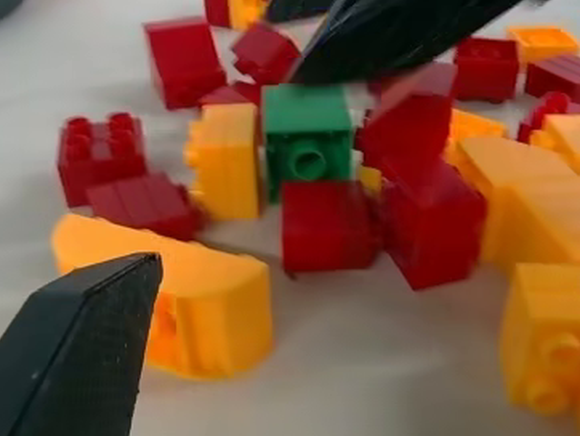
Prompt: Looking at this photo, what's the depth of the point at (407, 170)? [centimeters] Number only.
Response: 21.1

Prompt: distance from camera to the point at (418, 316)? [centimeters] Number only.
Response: 20.4

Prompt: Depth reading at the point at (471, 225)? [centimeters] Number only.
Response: 20.3

